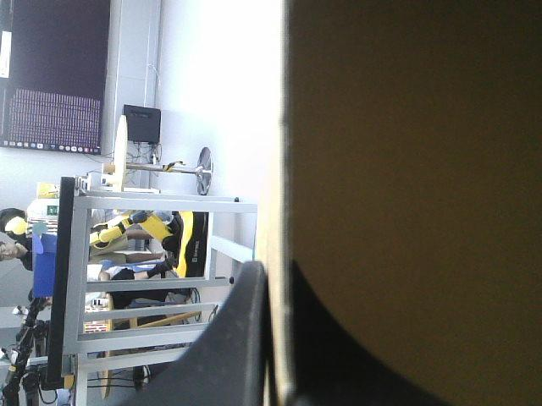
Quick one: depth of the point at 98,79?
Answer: 509 centimetres.
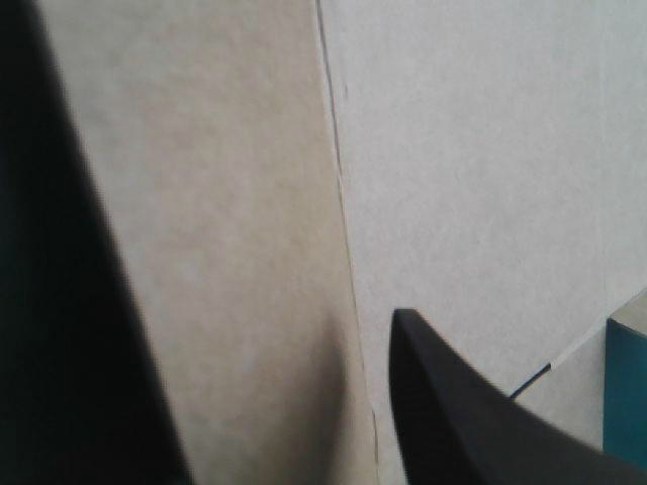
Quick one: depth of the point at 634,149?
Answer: 29 centimetres.
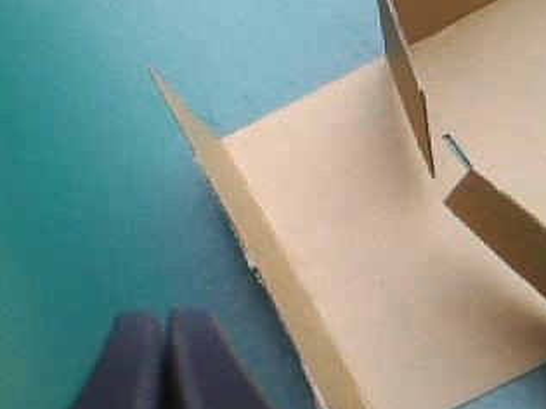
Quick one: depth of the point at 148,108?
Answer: 50 centimetres.
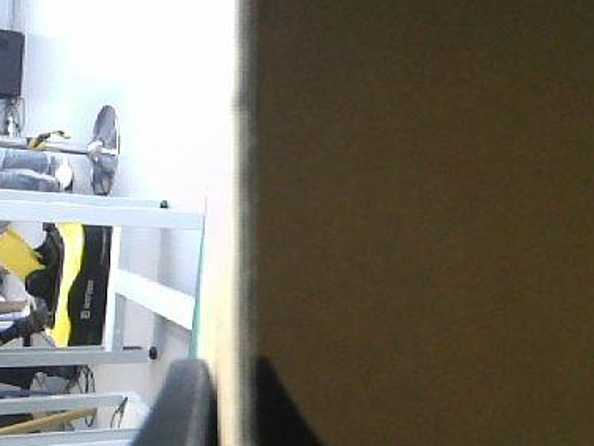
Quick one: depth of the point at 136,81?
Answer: 326 centimetres.
